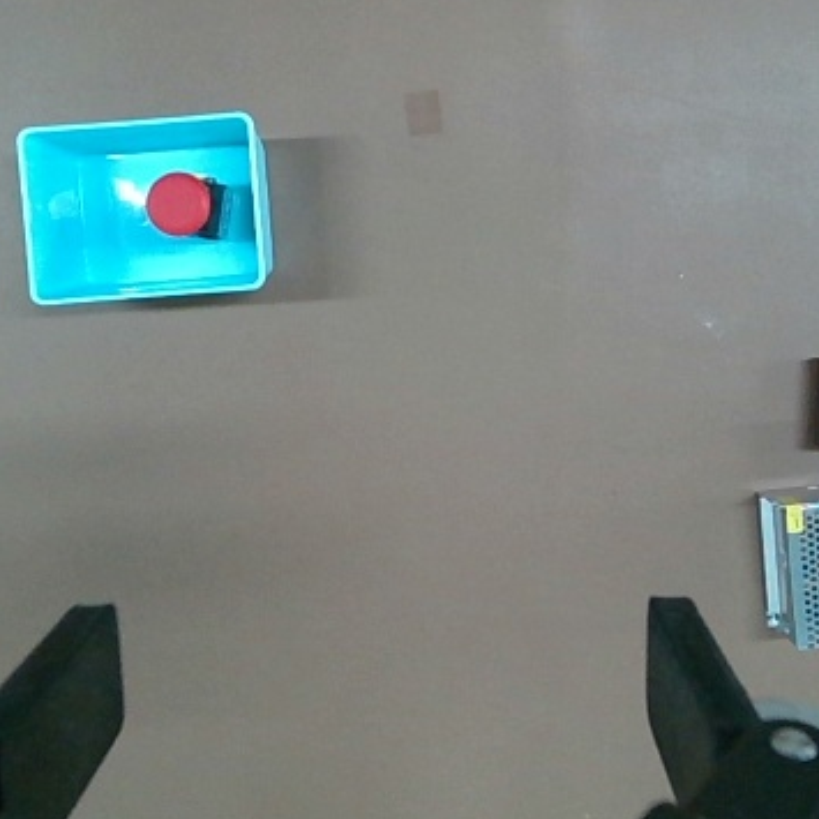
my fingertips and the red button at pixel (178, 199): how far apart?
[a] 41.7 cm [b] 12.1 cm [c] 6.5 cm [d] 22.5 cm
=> [a] 41.7 cm
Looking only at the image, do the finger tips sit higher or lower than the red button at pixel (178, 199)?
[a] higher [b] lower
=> [b] lower
